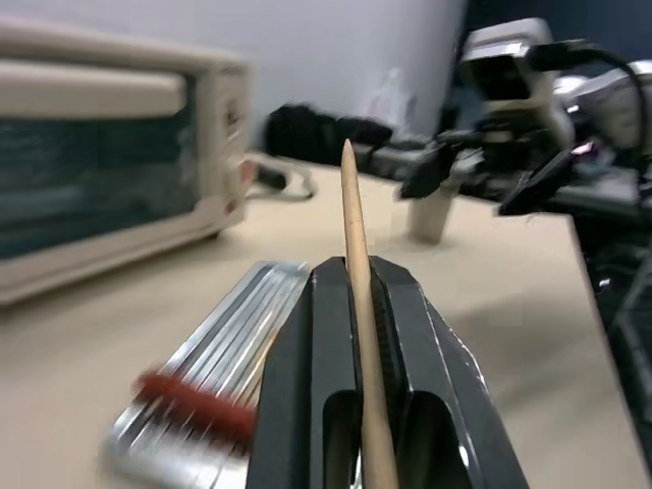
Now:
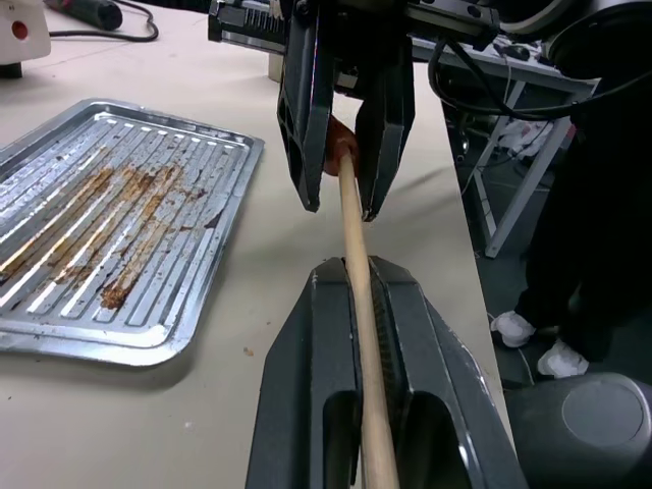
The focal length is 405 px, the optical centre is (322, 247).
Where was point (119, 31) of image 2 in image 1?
[285, 191]
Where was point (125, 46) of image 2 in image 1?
[290, 205]
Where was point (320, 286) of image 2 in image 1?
on the gripper
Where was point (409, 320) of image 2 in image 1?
on the gripper
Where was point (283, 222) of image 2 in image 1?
hidden
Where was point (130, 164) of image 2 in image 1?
hidden
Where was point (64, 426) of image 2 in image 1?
out of view
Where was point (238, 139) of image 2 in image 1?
hidden
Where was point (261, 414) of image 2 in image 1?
on the gripper
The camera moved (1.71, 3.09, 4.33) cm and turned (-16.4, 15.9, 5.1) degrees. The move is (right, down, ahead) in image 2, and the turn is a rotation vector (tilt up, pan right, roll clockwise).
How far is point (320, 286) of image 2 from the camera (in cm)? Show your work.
In image 1: it moves with the camera, so can't triangulate
Depth by eye ≈ 7.9 cm
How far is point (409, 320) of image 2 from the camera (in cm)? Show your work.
In image 1: it moves with the camera, so can't triangulate
Depth by eye ≈ 7.0 cm
